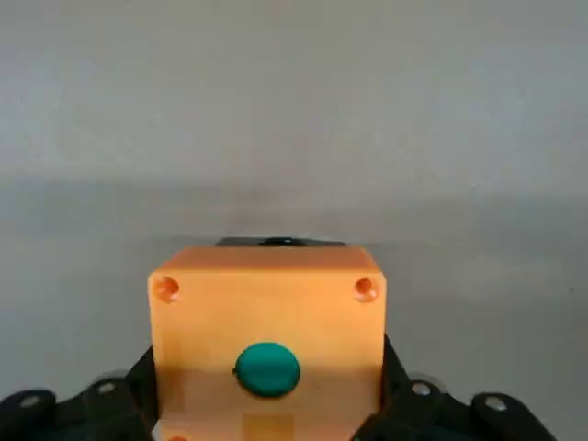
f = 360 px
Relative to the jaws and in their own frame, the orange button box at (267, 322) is 0.0 centimeters left, 2.4 centimeters up and 3.7 centimeters back.
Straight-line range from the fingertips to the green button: 3.8 centimeters.
